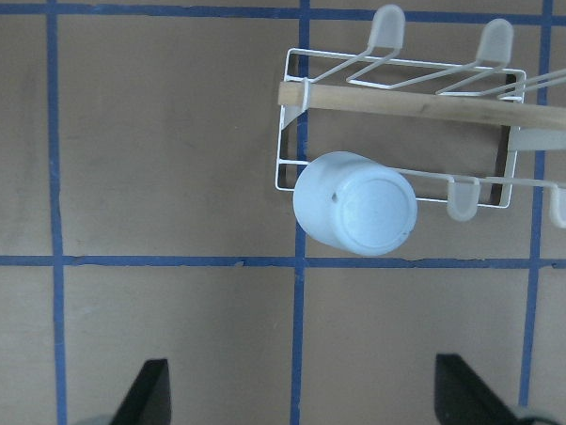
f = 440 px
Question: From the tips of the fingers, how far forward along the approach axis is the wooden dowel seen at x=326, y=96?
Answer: 0.099 metres.

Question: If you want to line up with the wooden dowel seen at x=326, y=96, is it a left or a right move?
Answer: Right.

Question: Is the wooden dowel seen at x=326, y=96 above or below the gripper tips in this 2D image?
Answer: Above.

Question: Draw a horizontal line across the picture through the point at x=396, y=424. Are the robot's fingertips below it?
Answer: No.

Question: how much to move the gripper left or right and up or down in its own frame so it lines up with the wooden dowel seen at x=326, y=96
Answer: 0.021 metres to the right, then 0.111 metres up.

